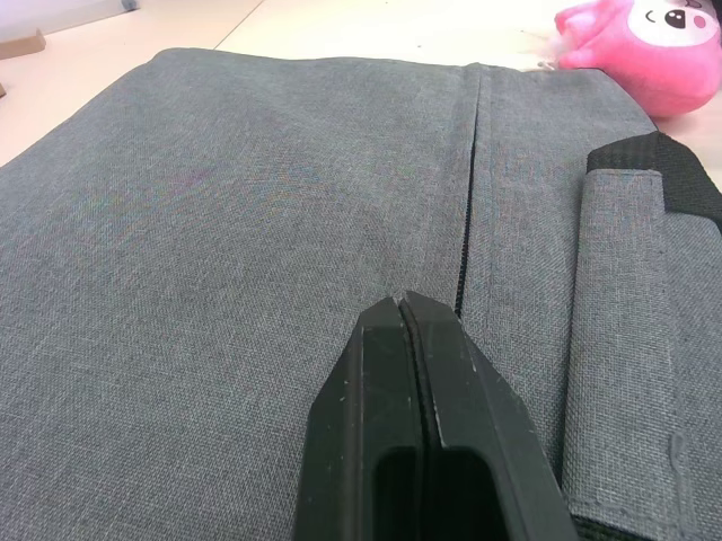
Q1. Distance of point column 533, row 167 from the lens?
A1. 138 mm

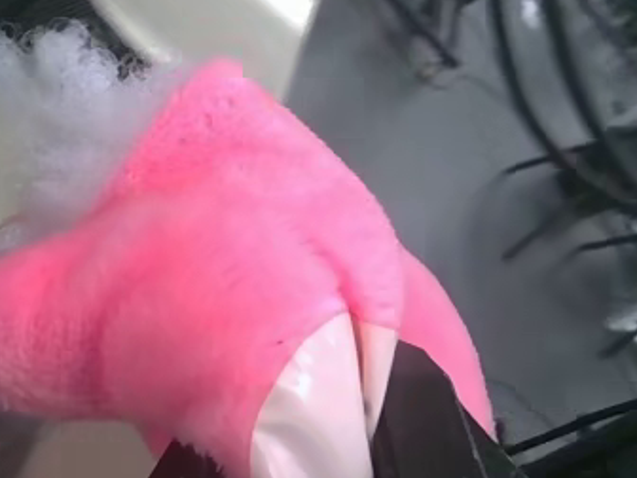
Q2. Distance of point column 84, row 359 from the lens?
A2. 68 mm

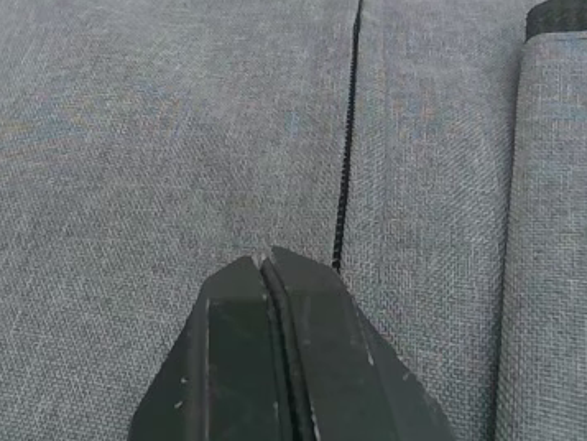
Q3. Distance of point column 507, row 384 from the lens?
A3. 86 mm

